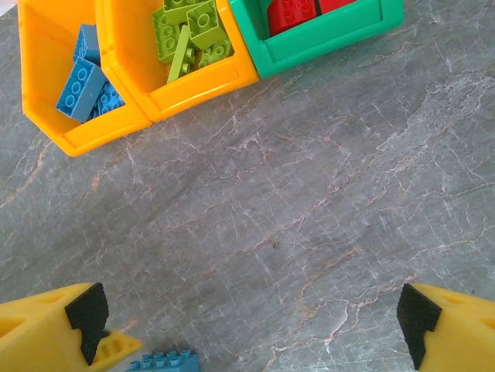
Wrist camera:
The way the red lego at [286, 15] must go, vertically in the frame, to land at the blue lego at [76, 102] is down.
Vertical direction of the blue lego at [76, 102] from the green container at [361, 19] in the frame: down
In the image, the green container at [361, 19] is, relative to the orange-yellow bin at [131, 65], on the right.
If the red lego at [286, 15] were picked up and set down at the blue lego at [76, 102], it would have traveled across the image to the left.
